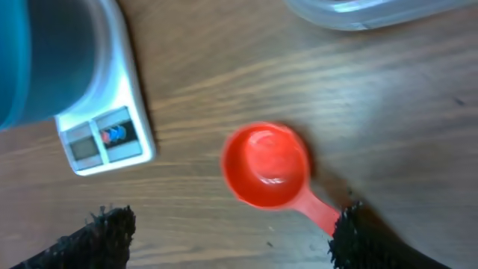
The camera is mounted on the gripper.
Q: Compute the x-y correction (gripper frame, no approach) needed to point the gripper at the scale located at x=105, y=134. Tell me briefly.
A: Move the gripper 6.0 in left and 1.8 in down.
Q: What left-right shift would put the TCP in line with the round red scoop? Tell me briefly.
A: Something like 0.9 in right.
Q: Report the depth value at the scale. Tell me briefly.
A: It's about 11.0 in away.
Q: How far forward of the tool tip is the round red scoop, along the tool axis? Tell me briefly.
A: Around 3.5 in forward.
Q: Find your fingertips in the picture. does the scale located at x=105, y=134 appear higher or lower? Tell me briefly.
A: The scale located at x=105, y=134 is higher in the picture.
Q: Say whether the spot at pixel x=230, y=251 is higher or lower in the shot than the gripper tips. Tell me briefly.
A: In the shot, the spot at pixel x=230, y=251 appears lower than the gripper tips.
